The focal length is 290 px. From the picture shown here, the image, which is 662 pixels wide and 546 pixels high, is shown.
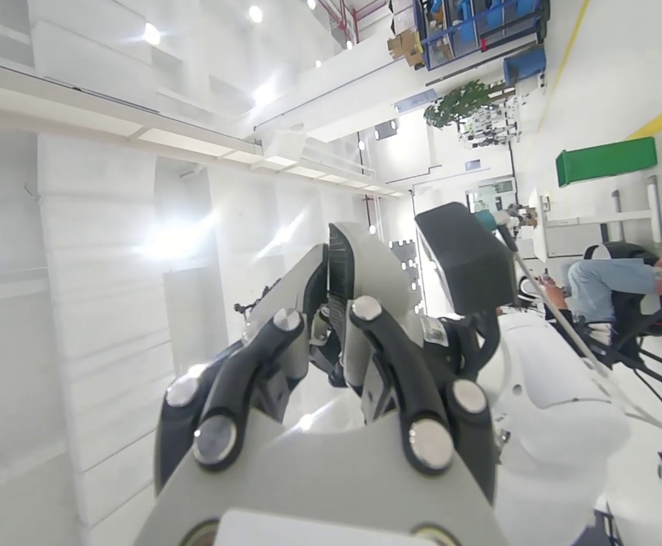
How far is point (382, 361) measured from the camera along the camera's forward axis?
0.083 meters

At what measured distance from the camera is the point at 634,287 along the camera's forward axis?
1.623 meters

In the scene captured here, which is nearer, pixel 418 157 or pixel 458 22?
pixel 458 22

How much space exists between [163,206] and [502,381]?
6.025 meters

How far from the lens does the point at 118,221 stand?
4389mm

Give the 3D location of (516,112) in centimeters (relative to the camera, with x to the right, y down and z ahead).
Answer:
(337.7, -296.3, 490.3)

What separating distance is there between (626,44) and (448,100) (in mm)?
3036

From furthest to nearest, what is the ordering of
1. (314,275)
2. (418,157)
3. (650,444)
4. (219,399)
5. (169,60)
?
1. (418,157)
2. (169,60)
3. (650,444)
4. (314,275)
5. (219,399)

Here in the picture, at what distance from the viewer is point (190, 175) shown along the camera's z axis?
534.6 cm

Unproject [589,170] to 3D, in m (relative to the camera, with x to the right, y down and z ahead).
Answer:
(1.751, -0.709, 1.885)

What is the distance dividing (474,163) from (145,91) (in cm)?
672.0

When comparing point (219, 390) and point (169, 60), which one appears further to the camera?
point (169, 60)

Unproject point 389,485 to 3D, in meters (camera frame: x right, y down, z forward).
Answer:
(0.010, 0.038, 0.057)

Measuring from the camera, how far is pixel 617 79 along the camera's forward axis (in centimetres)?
200.8

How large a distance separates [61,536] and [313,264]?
6333 millimetres

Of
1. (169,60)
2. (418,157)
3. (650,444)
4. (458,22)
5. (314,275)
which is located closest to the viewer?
(314,275)

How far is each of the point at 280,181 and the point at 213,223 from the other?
1.831 m

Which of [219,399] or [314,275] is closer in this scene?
[219,399]

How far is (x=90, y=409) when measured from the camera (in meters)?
4.244

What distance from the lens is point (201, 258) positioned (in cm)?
558.4

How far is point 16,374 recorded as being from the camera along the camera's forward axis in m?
3.790

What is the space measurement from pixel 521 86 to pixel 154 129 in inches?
227.27

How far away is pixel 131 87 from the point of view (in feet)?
13.095
